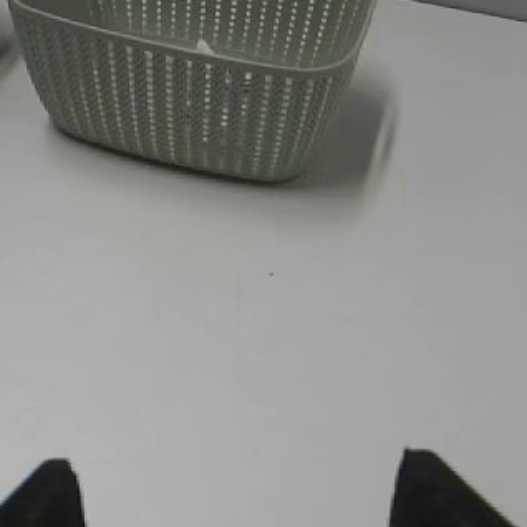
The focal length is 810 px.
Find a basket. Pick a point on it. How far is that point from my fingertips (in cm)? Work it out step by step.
Where the fingertips would meet: at (242, 519), depth ≈ 12.1 cm
Basket: at (211, 77), depth ≈ 43.9 cm
Ahead = object depth − fingertip depth = 43.9 − 12.1 = 31.8 cm
Right of the fingertips ≈ -2.0 cm
Down from the fingertips ≈ -17.2 cm
Distance = √(ahead² + right² + down²) = √(31.8² + (-2.0)² + (-17.2)²) = 36.2 cm
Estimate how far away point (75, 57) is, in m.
0.454
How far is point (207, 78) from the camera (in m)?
0.440
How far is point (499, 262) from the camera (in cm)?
48.0
